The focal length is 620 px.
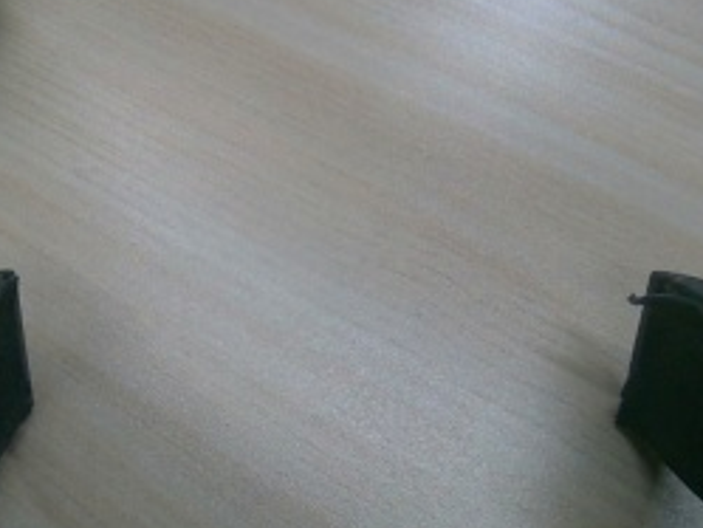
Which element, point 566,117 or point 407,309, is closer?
point 407,309

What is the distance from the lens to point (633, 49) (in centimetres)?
14.0

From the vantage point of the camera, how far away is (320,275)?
0.108 m

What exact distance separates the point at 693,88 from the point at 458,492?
9.8 cm

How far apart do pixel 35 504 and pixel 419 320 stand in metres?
0.067

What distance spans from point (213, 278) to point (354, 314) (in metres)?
0.025

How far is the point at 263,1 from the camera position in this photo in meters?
0.134

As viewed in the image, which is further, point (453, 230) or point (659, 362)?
point (453, 230)

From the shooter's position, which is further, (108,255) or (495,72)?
(495,72)

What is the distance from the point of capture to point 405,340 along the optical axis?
0.105 metres

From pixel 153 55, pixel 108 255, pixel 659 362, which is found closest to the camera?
pixel 659 362

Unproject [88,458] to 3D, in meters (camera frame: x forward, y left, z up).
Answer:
(0.090, 0.040, -0.030)

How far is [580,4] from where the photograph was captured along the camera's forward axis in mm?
144

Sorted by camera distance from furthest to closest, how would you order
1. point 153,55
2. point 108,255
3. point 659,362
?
point 153,55, point 108,255, point 659,362

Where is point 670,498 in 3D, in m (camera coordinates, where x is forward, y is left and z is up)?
(0.100, -0.047, -0.035)

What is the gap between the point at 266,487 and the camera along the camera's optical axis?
3.62 inches

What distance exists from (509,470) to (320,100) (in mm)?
76

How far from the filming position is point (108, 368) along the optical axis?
96 mm

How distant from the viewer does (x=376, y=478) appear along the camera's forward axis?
0.311 ft

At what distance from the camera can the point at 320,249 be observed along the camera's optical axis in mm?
110

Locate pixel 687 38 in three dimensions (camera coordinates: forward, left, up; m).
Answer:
(0.143, -0.072, 0.049)

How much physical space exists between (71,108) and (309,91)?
0.048 meters
